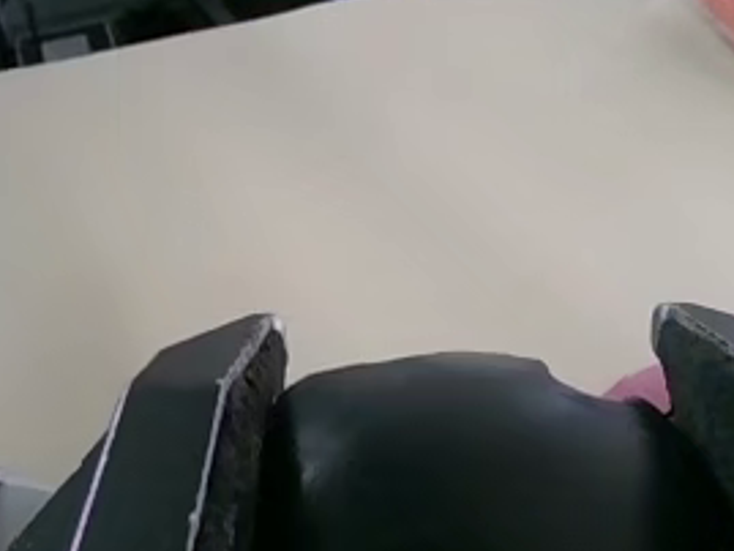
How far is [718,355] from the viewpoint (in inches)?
3.24

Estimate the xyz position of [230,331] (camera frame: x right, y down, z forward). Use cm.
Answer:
(-1.2, 0.5, 9.4)

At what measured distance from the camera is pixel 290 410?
0.291 feet

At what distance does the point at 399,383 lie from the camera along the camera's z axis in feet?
0.289

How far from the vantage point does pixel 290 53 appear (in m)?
0.877

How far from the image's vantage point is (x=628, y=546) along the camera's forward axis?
74 mm

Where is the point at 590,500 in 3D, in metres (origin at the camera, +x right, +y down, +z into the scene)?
(0.016, 0.016, 0.076)

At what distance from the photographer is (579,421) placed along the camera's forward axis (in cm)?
8.5

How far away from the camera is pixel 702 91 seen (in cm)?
79.3

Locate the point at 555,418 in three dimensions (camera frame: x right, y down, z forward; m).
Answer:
(0.015, 0.011, 0.085)

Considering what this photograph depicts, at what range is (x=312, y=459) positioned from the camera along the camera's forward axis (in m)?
0.081

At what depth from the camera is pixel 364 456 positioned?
0.079m
